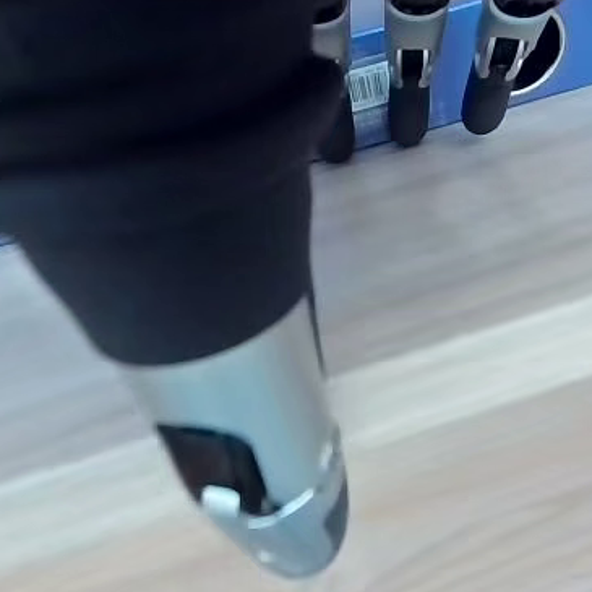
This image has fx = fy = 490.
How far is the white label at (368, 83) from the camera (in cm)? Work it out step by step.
Physical span ≈ 1.4 cm
Opposite edges: (365, 67), (373, 107)
Span in pixels = √((373 - 365)² + (107 - 67)²) = 41 px
Distance = focal length · physical span / span in pixels = 490 · 1.4 / 41 = 16.7 cm
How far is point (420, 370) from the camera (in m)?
0.104
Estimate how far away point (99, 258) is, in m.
0.050
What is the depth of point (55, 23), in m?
0.039
